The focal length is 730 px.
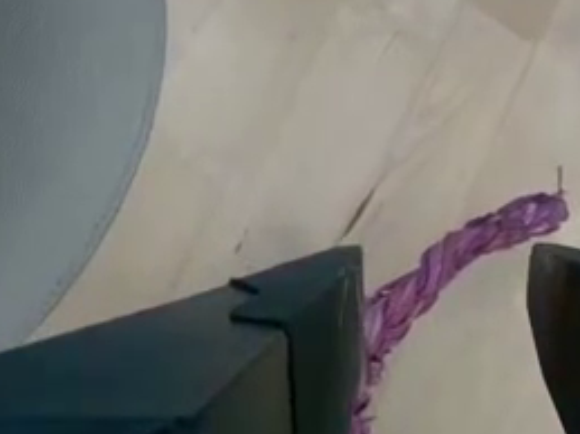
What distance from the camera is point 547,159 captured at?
34.4cm

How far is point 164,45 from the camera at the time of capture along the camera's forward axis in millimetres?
299

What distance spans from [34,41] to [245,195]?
0.099 meters

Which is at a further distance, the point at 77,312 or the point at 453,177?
the point at 453,177

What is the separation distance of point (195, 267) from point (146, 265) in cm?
1.8

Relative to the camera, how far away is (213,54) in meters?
0.304

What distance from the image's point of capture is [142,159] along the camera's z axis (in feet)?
0.945

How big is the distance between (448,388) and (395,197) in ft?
0.276

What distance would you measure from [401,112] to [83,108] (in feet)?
0.444

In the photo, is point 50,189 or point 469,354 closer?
point 50,189

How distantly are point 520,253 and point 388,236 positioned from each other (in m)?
0.067

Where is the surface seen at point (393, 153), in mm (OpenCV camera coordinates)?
(47, -29, 321)

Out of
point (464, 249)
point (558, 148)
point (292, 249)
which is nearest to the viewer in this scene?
point (464, 249)

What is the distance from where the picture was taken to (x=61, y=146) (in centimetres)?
27.9

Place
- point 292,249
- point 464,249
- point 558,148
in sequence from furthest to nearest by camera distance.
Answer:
point 558,148 > point 292,249 > point 464,249

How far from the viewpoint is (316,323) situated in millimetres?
76

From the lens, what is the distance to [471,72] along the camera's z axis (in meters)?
0.341

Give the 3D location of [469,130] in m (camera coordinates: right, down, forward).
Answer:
(0.085, -0.041, 0.334)

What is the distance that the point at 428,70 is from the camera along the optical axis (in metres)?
0.333

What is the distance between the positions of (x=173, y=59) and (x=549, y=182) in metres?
0.185

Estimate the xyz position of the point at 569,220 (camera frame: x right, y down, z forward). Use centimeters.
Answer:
(13.7, 0.2, 34.1)

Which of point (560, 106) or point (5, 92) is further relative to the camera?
point (560, 106)

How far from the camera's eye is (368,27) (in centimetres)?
32.8
